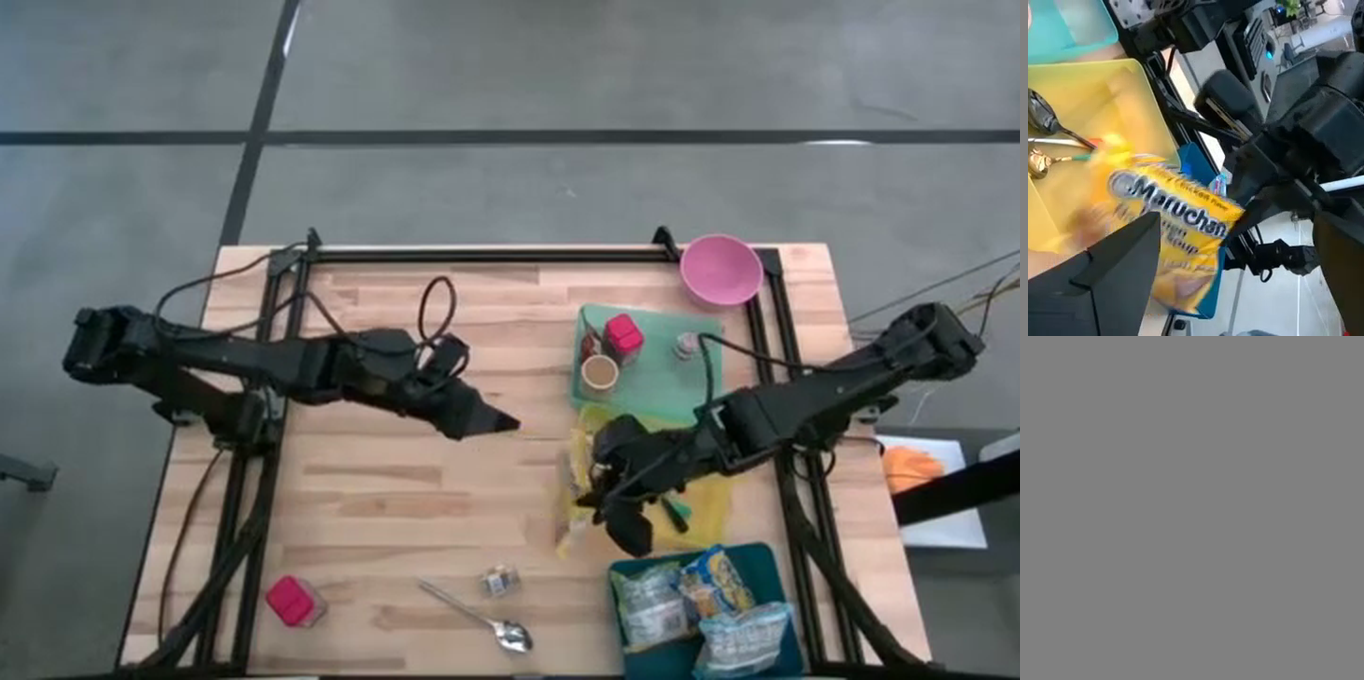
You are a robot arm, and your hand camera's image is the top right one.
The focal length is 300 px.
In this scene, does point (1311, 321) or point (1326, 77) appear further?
point (1311, 321)

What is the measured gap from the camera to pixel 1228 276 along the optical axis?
2467 mm

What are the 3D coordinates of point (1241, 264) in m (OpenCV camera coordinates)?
(0.120, 0.255, 0.790)

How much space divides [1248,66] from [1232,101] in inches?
33.19

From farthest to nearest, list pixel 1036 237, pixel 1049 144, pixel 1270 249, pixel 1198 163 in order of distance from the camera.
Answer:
pixel 1270 249, pixel 1198 163, pixel 1049 144, pixel 1036 237

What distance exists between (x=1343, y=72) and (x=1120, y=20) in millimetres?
407

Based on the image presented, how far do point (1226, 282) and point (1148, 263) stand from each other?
8.204 feet

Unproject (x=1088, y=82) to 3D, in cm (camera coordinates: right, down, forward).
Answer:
(-15.3, -12.2, 44.0)

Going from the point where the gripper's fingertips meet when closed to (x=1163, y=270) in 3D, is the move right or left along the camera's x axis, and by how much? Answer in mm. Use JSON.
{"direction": "left", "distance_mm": 41}

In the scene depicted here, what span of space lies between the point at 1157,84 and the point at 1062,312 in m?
0.564

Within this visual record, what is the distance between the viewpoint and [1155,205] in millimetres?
223

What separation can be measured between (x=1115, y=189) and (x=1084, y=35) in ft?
1.059

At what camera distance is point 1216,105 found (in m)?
0.247

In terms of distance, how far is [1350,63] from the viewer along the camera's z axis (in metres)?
0.253

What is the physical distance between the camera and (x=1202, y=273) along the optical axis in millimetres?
241

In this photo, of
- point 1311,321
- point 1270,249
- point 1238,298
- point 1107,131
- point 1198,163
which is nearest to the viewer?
point 1107,131

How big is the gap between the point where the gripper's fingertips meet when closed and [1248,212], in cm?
13.9

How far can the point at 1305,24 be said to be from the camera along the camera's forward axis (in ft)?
13.167

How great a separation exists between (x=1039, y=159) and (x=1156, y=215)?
0.913 ft

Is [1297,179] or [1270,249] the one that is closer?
[1297,179]

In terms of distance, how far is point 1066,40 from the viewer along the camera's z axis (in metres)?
0.435

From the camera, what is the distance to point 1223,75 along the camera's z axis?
0.759 ft

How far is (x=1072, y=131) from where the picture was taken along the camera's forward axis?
0.405 meters

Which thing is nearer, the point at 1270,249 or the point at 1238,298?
the point at 1270,249

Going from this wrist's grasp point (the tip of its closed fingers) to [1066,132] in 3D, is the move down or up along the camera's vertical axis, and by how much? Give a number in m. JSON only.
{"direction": "up", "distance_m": 0.065}

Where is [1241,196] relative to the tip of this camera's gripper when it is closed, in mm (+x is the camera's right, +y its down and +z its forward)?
(21, 3, 135)

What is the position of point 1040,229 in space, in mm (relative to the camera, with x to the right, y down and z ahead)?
(-147, 58, 293)
